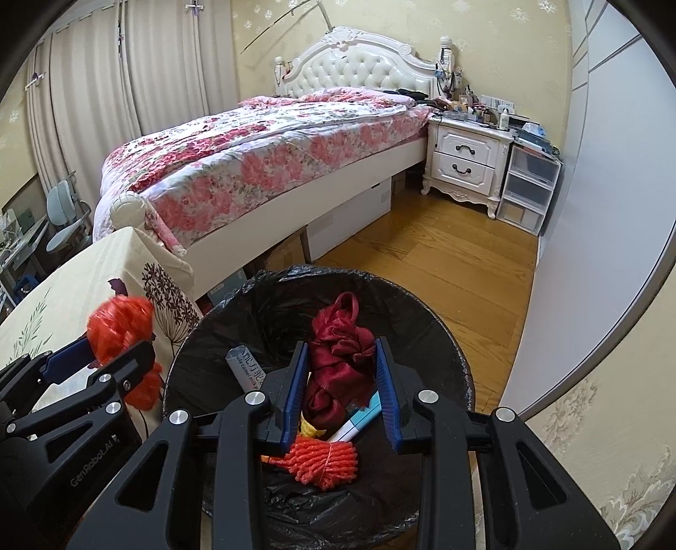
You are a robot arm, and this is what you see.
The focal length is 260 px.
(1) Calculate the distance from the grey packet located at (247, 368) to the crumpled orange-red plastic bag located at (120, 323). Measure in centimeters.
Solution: About 14.7 centimeters
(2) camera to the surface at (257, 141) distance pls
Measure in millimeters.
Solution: About 660 millimeters
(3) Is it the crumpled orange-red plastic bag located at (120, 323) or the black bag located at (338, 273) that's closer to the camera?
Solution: The crumpled orange-red plastic bag
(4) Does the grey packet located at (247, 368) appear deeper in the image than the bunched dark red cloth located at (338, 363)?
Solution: Yes
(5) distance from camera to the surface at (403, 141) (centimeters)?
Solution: About 121.6 centimeters
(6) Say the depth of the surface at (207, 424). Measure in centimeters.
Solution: About 6.7 centimeters
